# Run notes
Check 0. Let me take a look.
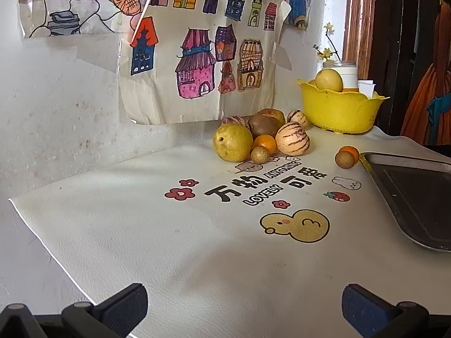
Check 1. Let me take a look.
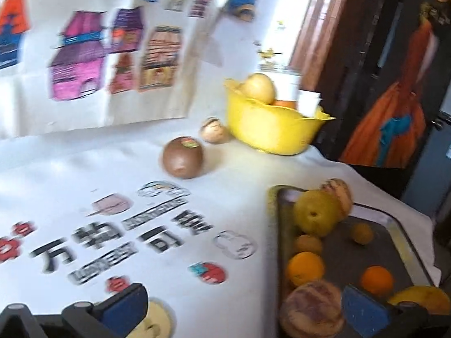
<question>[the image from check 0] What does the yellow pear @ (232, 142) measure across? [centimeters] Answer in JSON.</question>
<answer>{"estimate_cm": 5.4}</answer>
